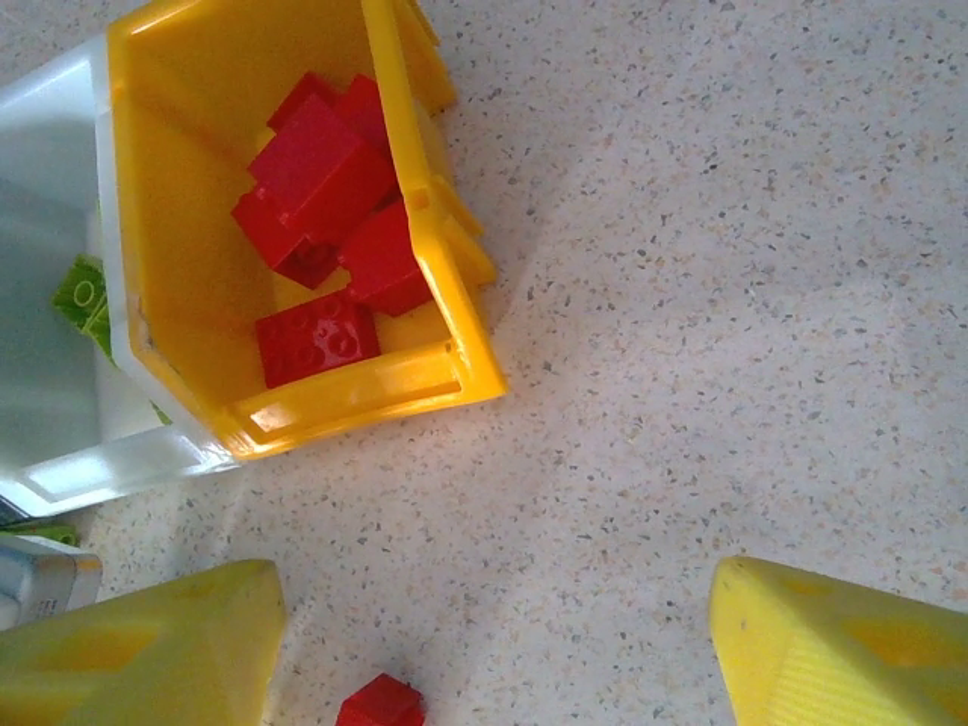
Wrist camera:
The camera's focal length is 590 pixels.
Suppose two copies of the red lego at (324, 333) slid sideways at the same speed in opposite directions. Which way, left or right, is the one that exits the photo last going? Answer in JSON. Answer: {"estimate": "right"}
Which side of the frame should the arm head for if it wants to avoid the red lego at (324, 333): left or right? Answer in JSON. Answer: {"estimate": "right"}
